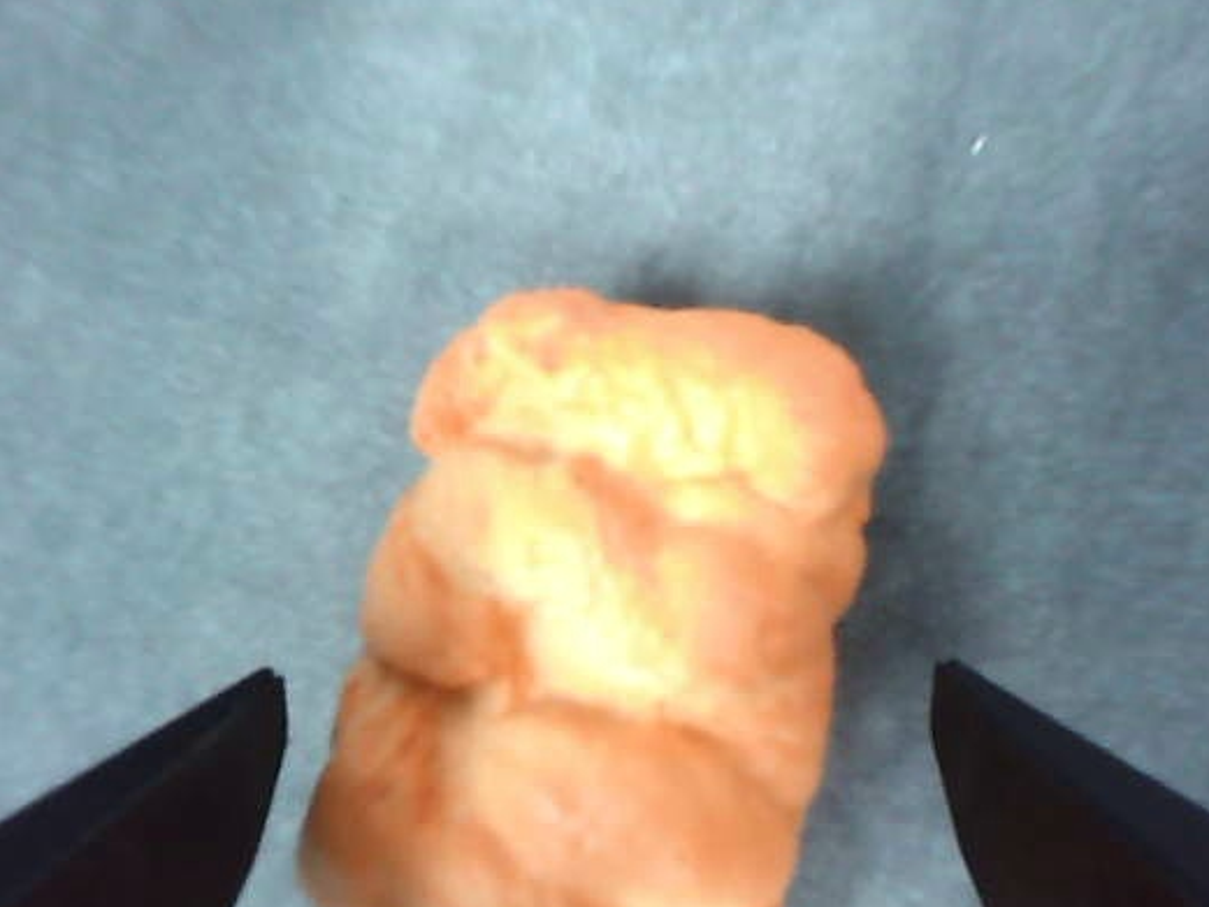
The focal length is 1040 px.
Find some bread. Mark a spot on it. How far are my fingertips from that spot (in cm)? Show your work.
Where the fingertips would meet: pixel (616, 700), depth ≈ 12.3 cm
Bread: pixel (572, 778), depth ≈ 10.5 cm
Ahead = object depth − fingertip depth = 10.5 − 12.3 = -1.8 cm
Right of the fingertips ≈ -0.5 cm
Down from the fingertips ≈ 0.3 cm
Distance = √(ahead² + right² + down²) = √((-1.8)² + (-0.5)² + 0.3²) = 1.9 cm
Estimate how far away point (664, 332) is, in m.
0.118
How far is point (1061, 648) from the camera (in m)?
0.142
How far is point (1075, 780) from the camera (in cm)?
9.2
